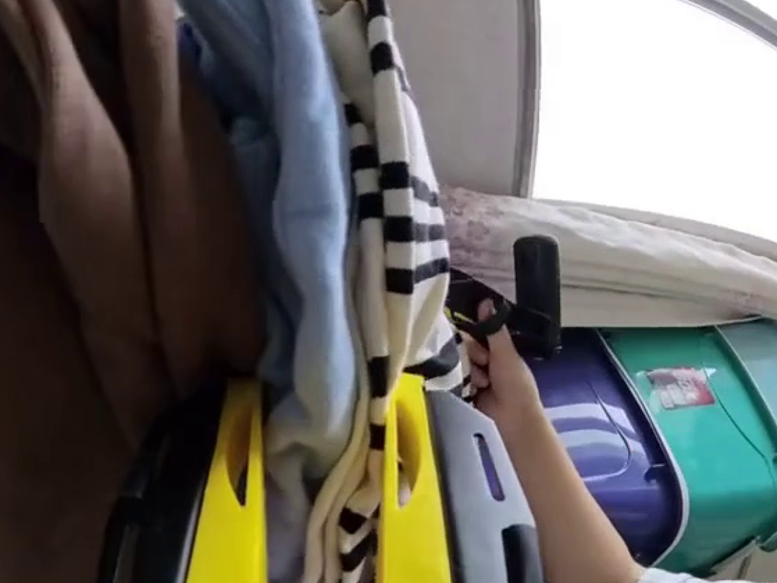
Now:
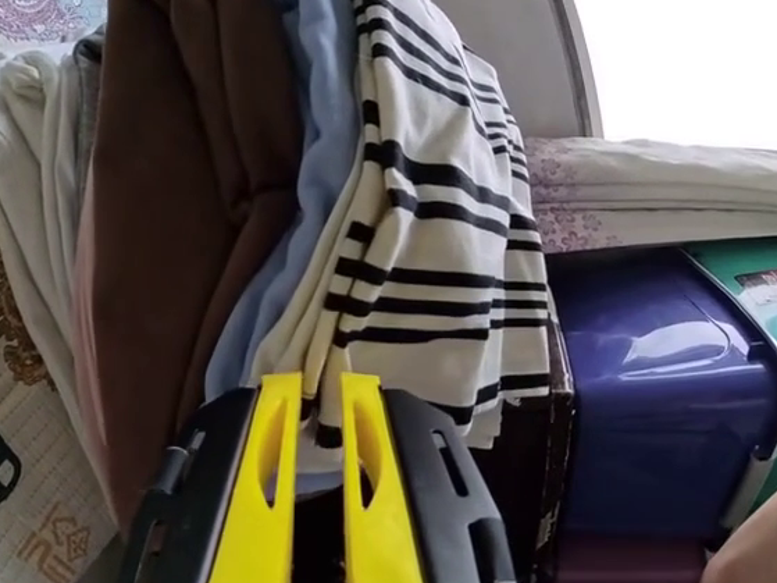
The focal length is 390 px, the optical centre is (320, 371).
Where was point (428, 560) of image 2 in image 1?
on the gripper
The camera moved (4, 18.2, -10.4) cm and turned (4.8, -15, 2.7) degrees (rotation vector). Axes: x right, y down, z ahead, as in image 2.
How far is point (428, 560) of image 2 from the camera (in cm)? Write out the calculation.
In image 1: it moves with the camera, so can't triangulate
Depth ≈ 6.7 cm
